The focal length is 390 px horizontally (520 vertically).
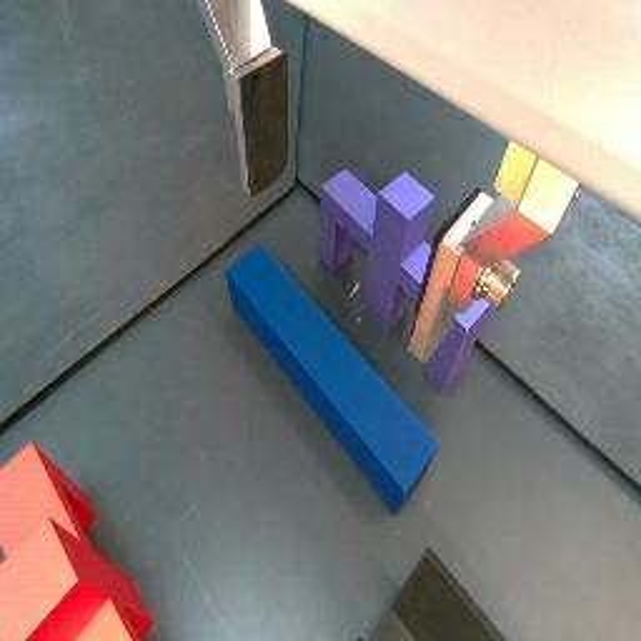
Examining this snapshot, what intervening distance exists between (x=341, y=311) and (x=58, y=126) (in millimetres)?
263

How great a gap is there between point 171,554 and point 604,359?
0.333m

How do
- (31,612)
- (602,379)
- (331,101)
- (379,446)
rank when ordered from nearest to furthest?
(31,612)
(379,446)
(602,379)
(331,101)

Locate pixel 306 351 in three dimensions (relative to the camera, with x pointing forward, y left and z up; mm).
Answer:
(301, 5, -16)

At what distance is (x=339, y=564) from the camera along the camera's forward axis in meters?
0.266

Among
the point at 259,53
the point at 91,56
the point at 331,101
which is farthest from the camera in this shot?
the point at 331,101

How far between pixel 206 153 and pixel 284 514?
10.34 inches

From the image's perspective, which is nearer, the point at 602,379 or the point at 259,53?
the point at 259,53

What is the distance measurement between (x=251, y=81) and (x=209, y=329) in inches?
9.51

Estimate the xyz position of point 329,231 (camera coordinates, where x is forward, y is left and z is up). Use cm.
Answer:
(36.4, -1.5, 6.4)

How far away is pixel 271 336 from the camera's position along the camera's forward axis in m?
0.321

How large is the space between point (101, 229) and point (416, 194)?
26.4 centimetres

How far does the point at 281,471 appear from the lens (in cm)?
29.6

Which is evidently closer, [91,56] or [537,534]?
[537,534]

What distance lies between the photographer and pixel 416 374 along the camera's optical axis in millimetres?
336

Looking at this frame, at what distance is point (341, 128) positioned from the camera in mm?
413

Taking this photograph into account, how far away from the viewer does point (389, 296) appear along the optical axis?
33.1cm

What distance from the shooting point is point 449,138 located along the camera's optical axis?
1.156ft

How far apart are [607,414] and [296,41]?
1.296 feet

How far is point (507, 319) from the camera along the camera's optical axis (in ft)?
1.080

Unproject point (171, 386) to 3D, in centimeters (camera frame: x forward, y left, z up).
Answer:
(32.9, 11.9, -4.0)

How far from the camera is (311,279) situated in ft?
1.263

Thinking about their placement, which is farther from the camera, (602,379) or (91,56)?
(91,56)
